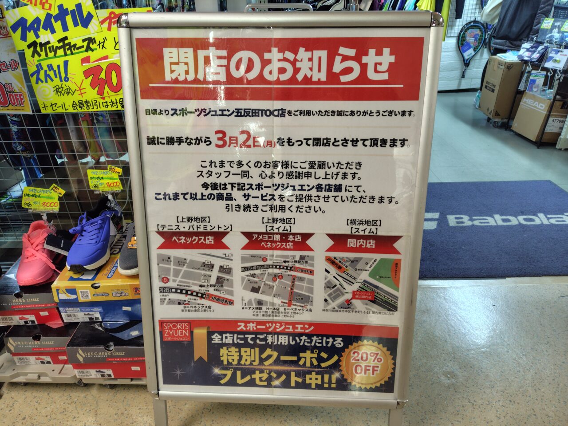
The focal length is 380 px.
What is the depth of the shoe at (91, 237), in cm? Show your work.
Opposite edges: (85, 213), (85, 271)
Physical size across the view ≈ 16.7 cm
Apparent size = 271 - 213 = 58 px
Depth = focal length × physical size / apparent size = 380 × 16.7 / 58 = 109.4 cm
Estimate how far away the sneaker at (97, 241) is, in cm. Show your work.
Opposite edges: (86, 213), (86, 271)
Physical size across the view ≈ 16.7 cm
Apparent size = 271 - 213 = 58 px
Depth = focal length × physical size / apparent size = 380 × 16.7 / 58 = 109.4 cm
